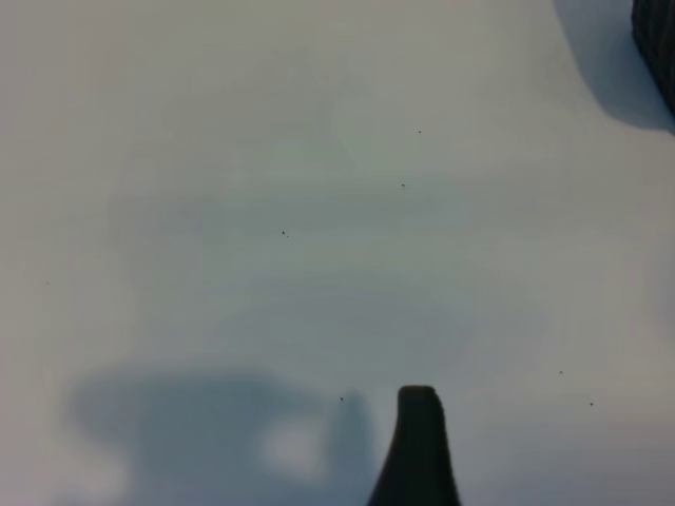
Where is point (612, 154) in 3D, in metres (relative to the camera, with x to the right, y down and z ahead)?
(0.175, -0.055, 0.359)

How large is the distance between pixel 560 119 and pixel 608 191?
5.9 centimetres

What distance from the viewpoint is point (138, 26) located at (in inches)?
15.83

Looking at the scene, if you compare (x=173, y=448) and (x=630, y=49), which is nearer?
(x=173, y=448)

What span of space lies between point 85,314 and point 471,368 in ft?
0.716

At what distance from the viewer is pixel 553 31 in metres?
0.405

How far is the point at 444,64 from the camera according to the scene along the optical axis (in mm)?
390

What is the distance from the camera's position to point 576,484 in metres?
0.275

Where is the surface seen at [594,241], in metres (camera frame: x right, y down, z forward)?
(0.151, 0.002, 0.331)

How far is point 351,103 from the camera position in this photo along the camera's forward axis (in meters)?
0.375

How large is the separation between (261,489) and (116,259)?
0.509ft

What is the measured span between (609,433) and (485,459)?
0.219 ft

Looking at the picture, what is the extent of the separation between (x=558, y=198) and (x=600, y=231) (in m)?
0.032

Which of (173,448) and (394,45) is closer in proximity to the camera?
(173,448)

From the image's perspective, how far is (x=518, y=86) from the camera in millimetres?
382

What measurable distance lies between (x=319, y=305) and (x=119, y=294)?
0.115 m

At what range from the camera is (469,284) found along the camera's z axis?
31.9 centimetres

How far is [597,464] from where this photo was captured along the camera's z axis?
280mm

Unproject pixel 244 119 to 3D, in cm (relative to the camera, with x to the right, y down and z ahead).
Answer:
(-6.7, -8.1, 36.8)

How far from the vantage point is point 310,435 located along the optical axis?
0.284m
